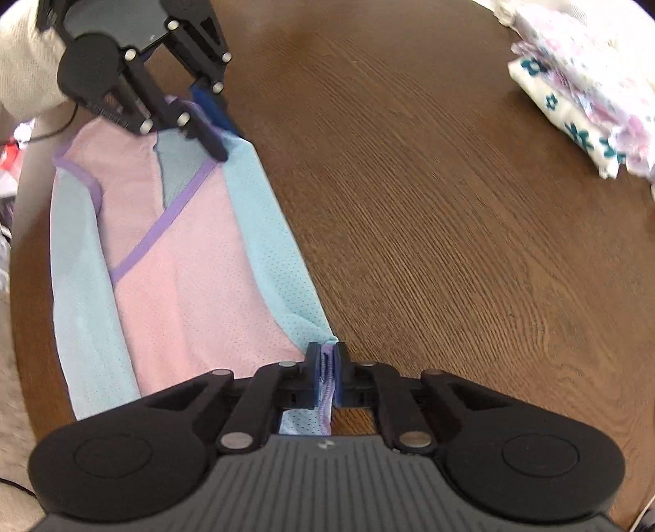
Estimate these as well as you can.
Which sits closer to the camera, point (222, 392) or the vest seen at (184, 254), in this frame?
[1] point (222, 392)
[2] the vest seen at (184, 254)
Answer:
[1]
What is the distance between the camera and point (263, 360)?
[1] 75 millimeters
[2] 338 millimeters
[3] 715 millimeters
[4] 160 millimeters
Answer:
[4]
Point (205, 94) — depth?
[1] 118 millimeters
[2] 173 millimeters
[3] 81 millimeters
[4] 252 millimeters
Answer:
[2]
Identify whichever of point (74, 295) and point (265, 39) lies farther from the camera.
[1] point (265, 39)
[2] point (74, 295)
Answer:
[1]
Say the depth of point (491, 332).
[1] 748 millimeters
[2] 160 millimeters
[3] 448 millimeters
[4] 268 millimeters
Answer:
[2]
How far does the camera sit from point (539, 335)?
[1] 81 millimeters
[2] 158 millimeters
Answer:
[2]
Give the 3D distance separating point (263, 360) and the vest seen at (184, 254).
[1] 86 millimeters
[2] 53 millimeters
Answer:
[1]
